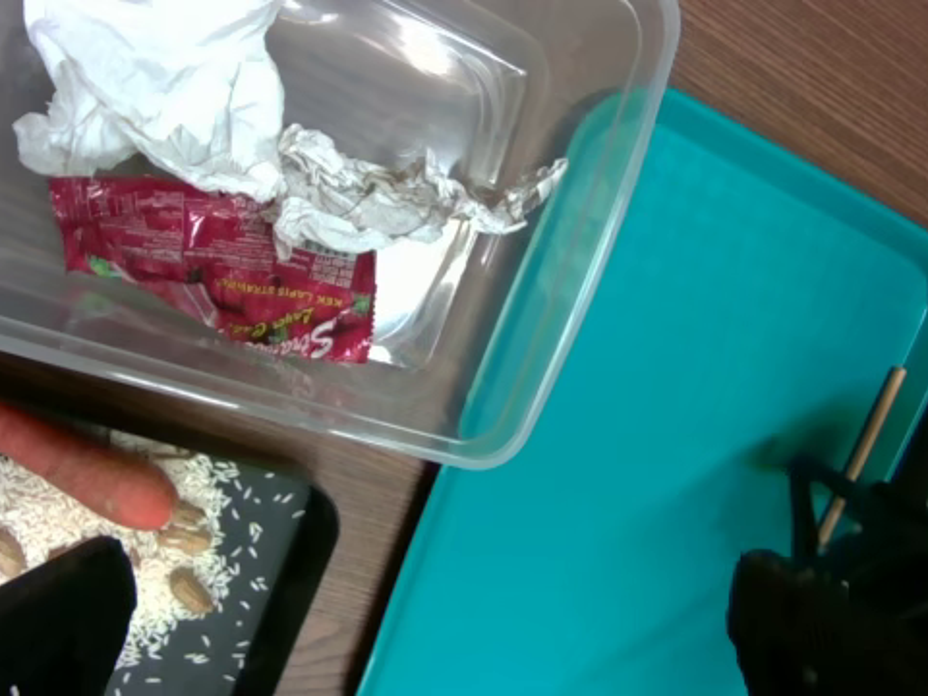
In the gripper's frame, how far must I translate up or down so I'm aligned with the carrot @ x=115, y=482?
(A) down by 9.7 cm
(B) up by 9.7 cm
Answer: A
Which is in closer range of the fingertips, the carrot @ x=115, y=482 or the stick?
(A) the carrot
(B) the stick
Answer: A
